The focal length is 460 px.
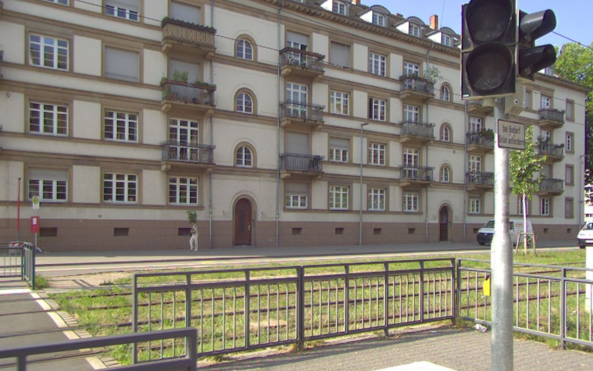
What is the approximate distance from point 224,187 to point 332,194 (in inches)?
340

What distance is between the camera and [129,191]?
29.2 meters

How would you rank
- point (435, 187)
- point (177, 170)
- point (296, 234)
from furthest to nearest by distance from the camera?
point (435, 187)
point (296, 234)
point (177, 170)

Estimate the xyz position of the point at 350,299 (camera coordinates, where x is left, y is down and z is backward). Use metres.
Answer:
(-1.04, 2.13, -9.02)

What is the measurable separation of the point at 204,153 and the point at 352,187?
1161 centimetres

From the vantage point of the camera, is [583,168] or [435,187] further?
[583,168]

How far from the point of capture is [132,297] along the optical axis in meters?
8.55

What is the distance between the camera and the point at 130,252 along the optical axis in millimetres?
19699

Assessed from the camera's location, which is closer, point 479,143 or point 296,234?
point 296,234

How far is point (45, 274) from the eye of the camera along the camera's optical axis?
11380 mm

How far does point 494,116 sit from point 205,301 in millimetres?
6114

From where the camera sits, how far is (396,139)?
3647cm

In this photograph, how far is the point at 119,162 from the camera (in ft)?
78.0

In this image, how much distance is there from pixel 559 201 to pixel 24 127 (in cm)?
4877

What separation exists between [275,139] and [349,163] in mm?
6392

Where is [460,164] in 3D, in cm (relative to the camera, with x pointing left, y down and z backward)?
(-1346, -155, -4084)

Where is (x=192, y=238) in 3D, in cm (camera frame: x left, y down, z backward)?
(561, 274, -2453)

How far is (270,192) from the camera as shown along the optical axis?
2933 cm

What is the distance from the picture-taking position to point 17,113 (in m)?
21.0

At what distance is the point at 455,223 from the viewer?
40.1 m

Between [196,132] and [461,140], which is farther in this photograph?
[461,140]

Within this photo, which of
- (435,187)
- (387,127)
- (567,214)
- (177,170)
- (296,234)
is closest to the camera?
(177,170)

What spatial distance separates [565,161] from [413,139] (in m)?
22.8
